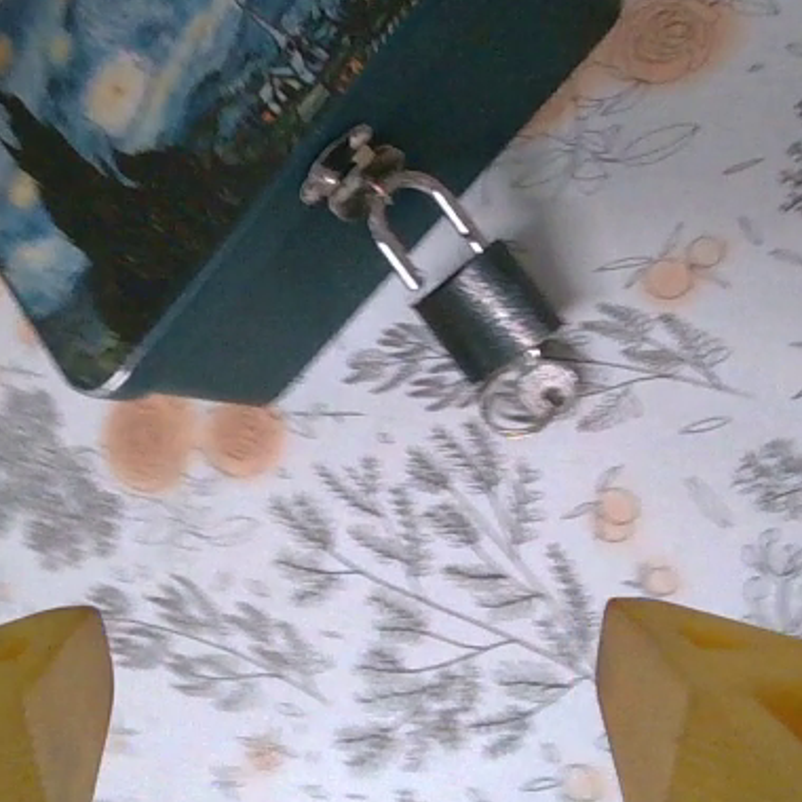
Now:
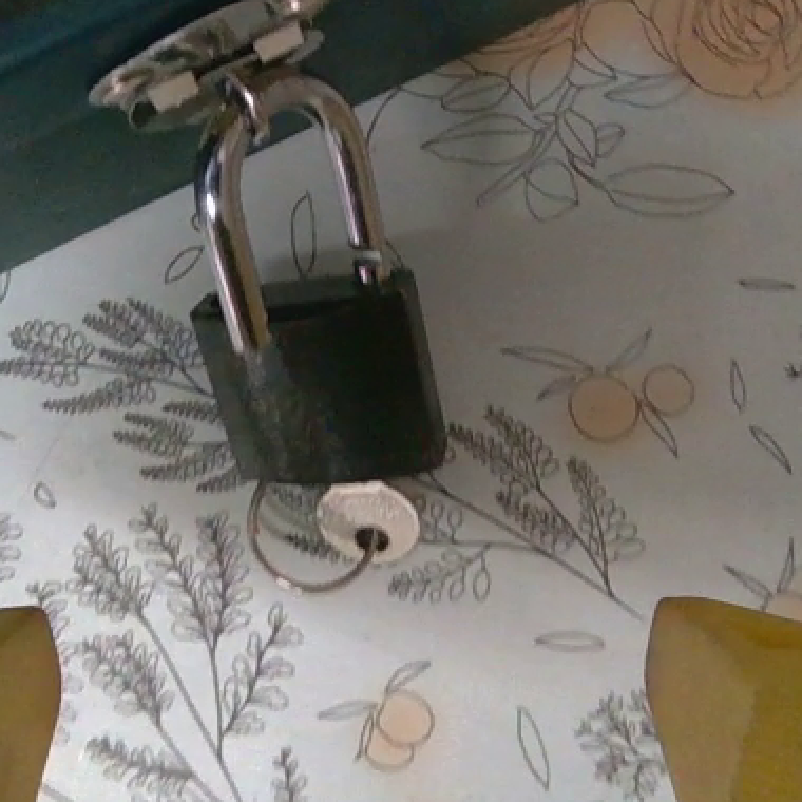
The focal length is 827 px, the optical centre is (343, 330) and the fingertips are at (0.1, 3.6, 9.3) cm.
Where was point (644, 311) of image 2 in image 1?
[671, 214]
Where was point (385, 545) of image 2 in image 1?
[563, 399]
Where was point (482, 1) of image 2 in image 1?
[497, 102]
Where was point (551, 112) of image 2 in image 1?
[575, 137]
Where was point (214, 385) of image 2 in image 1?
[446, 349]
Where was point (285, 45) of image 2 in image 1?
[368, 157]
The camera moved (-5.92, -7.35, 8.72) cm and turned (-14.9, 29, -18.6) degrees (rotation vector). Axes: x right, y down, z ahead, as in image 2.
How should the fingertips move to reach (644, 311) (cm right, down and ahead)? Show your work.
In image 1: (671, 214)
Lens distortion: small
With the camera's turn undone = (671, 214) rotated by (14.9, -29, 18.6) degrees = (302, 43)
Disparity in x = 302 - 644 = -342 px
Pixels from centre = 302 - 343 = -41 px
Depth = (focal length · move right - pixels from centre · move ahead) / disparity = (827 · (-5.92) - (-41) · 8.72) / (-342) = (-4895.84 - (-357.52)) / (-342) = -4538.32 / (-342) = 13.3 cm
Right of the camera = (x - centre x) · depth / focal length = (644 - 343) · 13.3 / 827 = 4.8 cm
Down from the camera = (y - centre y) · depth / focal length = (311 - 330) · 13.3 / 827 = -0.3 cm
Offset = (right, down, depth) - fingertips = (4.8, -0.3, 13.3) - (0.1, 3.6, 9.3) = (4.7, -3.9, 4.0) cm
Is that point where the fingertips would close? no
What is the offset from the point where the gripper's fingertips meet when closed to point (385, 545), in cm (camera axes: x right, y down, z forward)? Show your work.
In image 1: (563, 399)
Lens distortion: small
With the camera's turn undone = (563, 399) rotated by (14.9, -29, 18.6) degrees = (142, 179)
Disparity in y = 179 - 545 = -366 px
Pixels from centre = 179 - 330 = -151 px
Depth = (focal length · move down - pixels from centre · move ahead) / disparity = (827 · (-7.35) - (-151) · 8.72) / (-366) = (-6078.45 - (-1316.72)) / (-366) = -4761.73 / (-366) = 13.0 cm
Right of the camera = (x - centre x) · depth / focal length = (385 - 343) · 13.0 / 827 = 0.7 cm
Down from the camera = (y - centre y) · depth / focal length = (545 - 330) · 13.0 / 827 = 3.4 cm
Offset = (right, down, depth) - fingertips = (0.7, 3.4, 13.0) - (0.1, 3.6, 9.3) = (0.6, -0.2, 3.7) cm
Is that point where the fingertips would close? no
